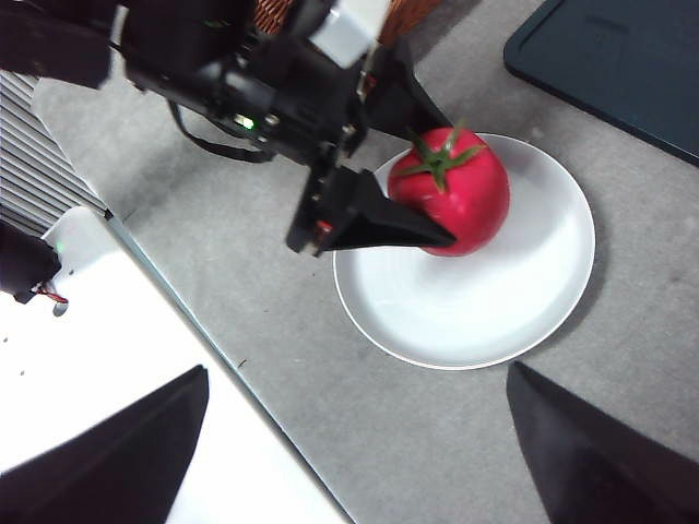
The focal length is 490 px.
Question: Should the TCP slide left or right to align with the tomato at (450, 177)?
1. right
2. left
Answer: 1. right

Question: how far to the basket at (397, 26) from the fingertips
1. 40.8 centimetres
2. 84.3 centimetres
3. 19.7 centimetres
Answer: 1. 40.8 centimetres

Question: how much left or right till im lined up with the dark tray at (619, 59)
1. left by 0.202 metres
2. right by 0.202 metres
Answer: 2. right by 0.202 metres

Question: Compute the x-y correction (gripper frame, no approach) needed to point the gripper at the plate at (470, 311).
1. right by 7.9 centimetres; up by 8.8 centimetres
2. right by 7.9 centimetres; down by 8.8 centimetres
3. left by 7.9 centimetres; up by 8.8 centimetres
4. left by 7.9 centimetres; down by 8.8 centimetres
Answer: 2. right by 7.9 centimetres; down by 8.8 centimetres

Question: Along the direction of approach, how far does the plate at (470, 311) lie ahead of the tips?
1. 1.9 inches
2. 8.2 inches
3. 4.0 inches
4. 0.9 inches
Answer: 2. 8.2 inches

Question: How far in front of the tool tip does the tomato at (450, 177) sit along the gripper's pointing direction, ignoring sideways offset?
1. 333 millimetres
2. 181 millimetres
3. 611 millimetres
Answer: 2. 181 millimetres

